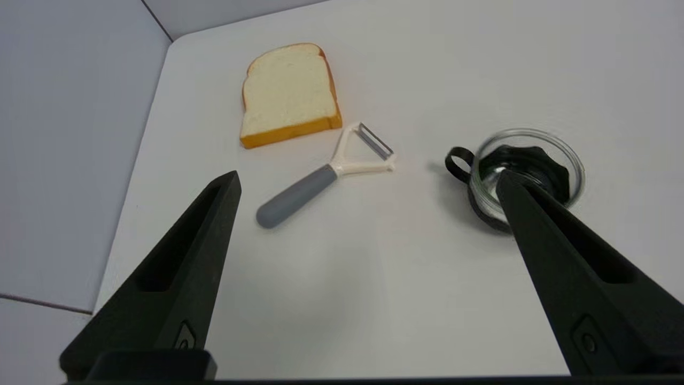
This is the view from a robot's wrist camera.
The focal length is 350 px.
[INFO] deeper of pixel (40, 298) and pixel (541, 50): pixel (541, 50)
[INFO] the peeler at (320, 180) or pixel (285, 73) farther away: pixel (285, 73)
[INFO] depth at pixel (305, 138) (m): 0.380
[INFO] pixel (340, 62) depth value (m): 0.427
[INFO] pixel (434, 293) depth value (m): 0.276
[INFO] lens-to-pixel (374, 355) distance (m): 0.263
